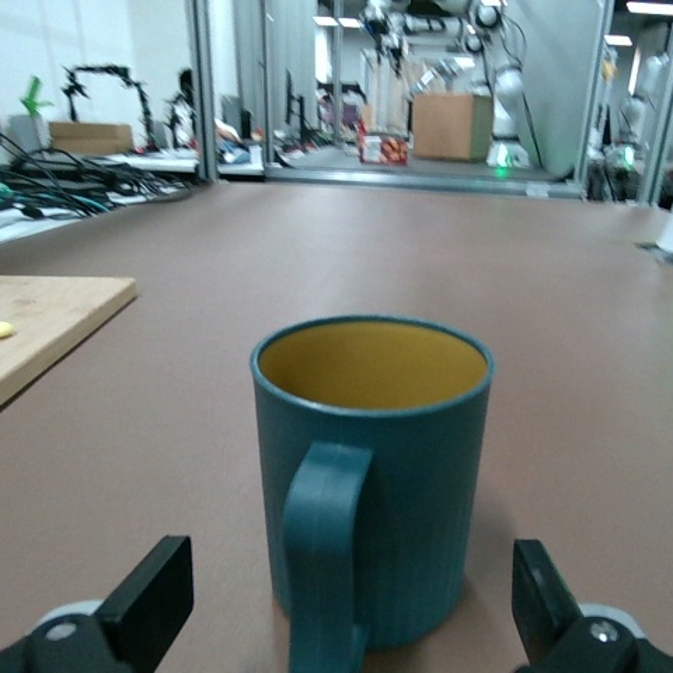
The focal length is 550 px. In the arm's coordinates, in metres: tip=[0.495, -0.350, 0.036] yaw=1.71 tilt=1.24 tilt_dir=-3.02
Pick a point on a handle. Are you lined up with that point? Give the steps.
Handle: at (325, 487)
Where the gripper would land if it went straight down: (354, 548)
Offset right in the picture ≈ -0.006 m
Offset up in the picture ≈ -0.014 m (measured parallel to the ground, though from here the point appears above the landing spot)
Picture right, in the arm's axes = (cos(yaw), sin(yaw)) = (cos(1.71), sin(1.71)) = (-0.139, 0.990)
Picture up, in the arm's axes = (-sin(yaw), cos(yaw)) = (-0.990, -0.139)
Move = offset right × picture right + offset up × picture up = -0.006 × (-0.139, 0.990) + (-0.014) × (-0.990, -0.139) = (0.015, -0.004) m
Goal = tip + move = (0.495, -0.350) + (0.015, -0.004) = (0.510, -0.354) m
Distance to move = √(0.015² + (-0.004)²) = 0.016 m
Lined up (within 0.02 m)? 0.016 < 0.02, so yes
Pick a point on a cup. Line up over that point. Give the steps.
Cup: at (404, 414)
Where the gripper would land if it went straight down: (354, 548)
Offset right in the picture ≈ 0.014 m
Offset up in the picture ≈ 0.003 m
Picture right, in the arm's axes = (cos(yaw), sin(yaw)) = (cos(1.71), sin(1.71)) = (-0.139, 0.990)
Picture up, in the arm's axes = (-sin(yaw), cos(yaw)) = (-0.990, -0.139)
Move = offset right × picture right + offset up × picture up = 0.014 × (-0.139, 0.990) + 0.003 × (-0.990, -0.139) = (-0.005, 0.013) m
Goal = tip + move = (0.495, -0.350) + (-0.005, 0.013) = (0.490, -0.337) m
Distance to move = √((-0.005)² + 0.013²) = 0.014 m
Lined up to begin with (within 0.02 m)? 0.014 < 0.02, so yes
